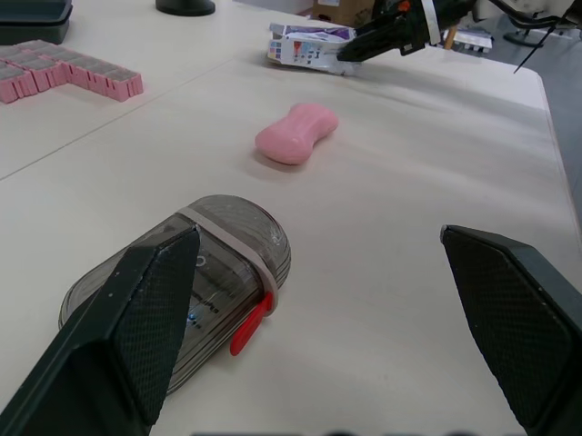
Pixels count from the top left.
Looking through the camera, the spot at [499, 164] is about 35.5 centimeters away.
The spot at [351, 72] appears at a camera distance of 48.4 centimeters.
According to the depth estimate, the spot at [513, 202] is 31.0 centimeters from the camera.
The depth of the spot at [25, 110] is 34.7 centimeters.
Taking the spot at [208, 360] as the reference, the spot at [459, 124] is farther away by 23.2 centimeters.
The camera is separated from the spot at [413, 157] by 34.7 centimeters.
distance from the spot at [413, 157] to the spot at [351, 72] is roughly 19.9 centimeters
